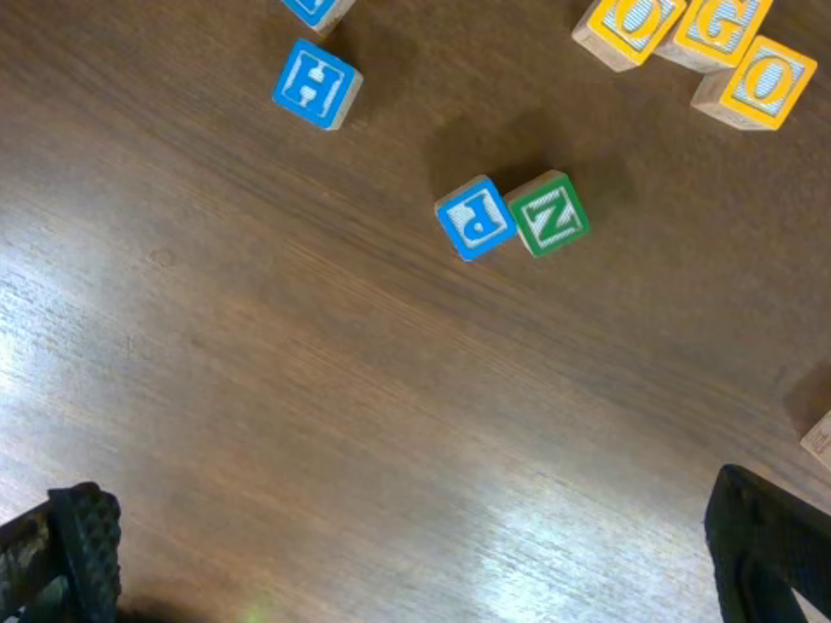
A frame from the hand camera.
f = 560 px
In the wrist camera frame, the gripper points at the yellow cube at <747, 96> by going up.
The tool-frame vertical offset from the gripper line to the blue-faced cube at <319, 80> comes out to 5.5 centimeters up.
With respect to the fingers, the blue-faced cube at <319, 80> is located on the left.
Measured at the fingertips, my distance to the green-faced cube at <546, 208> is 20.2 centimeters.
The lateral offset of the yellow cube at <747, 96> from the gripper fingertips is 15.4 centimeters to the right.
Moving straight along its axis, the tool tip reaches the level of the yellow cube at <747, 96> after 19.0 centimeters.
